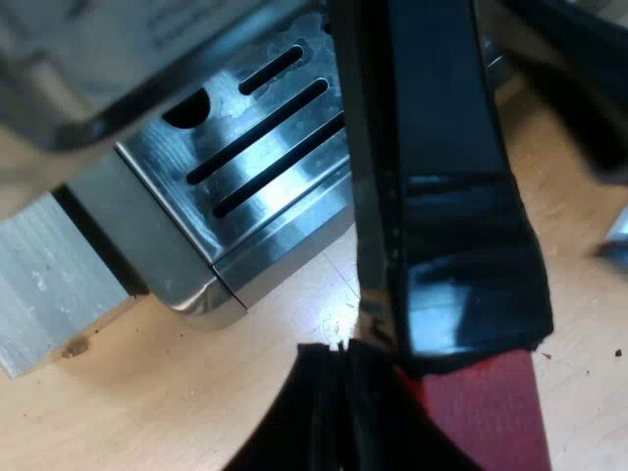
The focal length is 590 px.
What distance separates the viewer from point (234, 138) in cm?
22.5

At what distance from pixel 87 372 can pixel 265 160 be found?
126 mm

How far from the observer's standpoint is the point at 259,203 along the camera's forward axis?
8.89 inches

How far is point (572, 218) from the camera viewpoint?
12.25 inches

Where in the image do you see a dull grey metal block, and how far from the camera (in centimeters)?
(49, 286), 21.6 centimeters

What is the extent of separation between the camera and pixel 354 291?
0.29 m

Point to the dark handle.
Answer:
(443, 148)

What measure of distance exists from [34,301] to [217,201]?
0.07m

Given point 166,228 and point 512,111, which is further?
point 512,111

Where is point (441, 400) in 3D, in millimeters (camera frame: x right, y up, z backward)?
(17, -21, -85)

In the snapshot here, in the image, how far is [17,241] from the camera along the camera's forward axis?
215mm

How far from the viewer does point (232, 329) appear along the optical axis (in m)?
0.28

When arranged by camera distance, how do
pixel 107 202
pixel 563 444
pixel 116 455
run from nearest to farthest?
pixel 107 202 → pixel 116 455 → pixel 563 444

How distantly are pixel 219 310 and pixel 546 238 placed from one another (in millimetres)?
174

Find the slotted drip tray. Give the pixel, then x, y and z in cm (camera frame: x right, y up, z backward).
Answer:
[265, 128], at (-2.2, 4.7, -22.8)

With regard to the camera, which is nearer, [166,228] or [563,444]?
[166,228]

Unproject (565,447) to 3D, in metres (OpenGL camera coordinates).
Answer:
(0.124, -0.100, -0.304)

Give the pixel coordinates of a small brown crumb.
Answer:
(74, 346)

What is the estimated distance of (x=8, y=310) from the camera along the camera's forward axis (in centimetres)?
21.3

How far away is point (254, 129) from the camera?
0.23 metres

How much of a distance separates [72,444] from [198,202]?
12.8 cm
